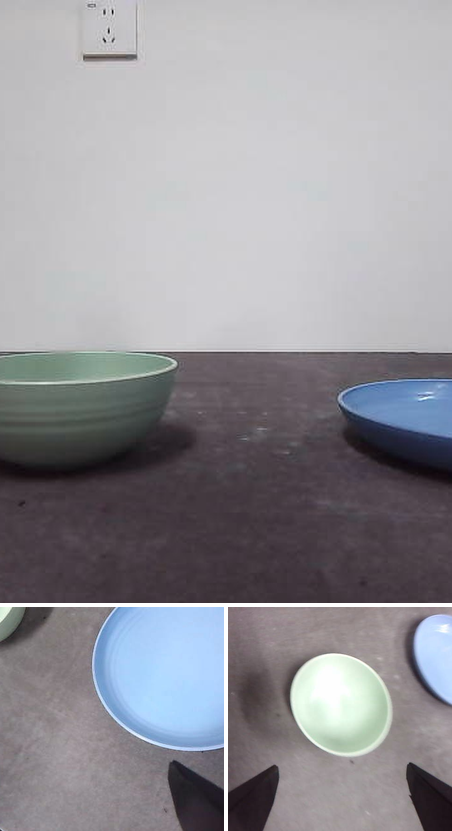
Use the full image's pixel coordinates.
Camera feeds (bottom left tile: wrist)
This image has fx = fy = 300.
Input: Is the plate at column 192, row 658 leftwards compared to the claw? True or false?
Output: false
